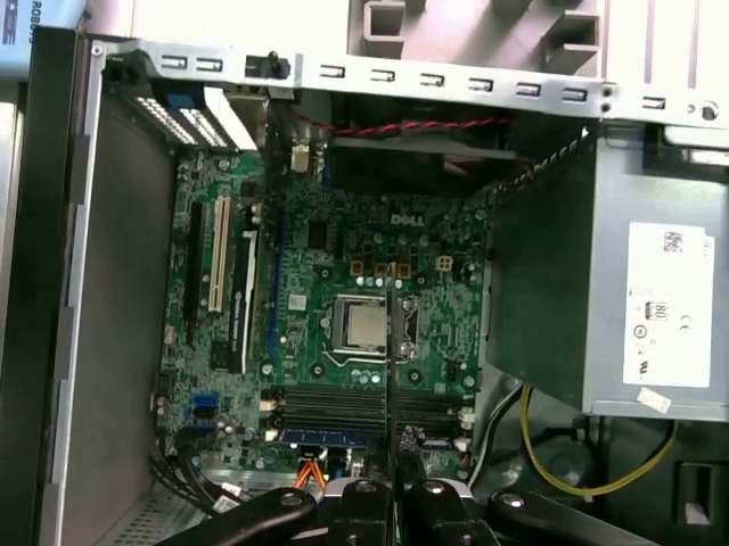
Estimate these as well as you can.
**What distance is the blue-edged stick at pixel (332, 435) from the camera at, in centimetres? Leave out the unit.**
33.8

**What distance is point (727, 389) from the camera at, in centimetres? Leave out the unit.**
21.6

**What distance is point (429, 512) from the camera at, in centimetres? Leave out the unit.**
10.1

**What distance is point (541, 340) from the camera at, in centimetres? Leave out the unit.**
26.6

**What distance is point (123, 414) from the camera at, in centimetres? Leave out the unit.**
29.4

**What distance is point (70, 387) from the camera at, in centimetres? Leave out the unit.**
19.5

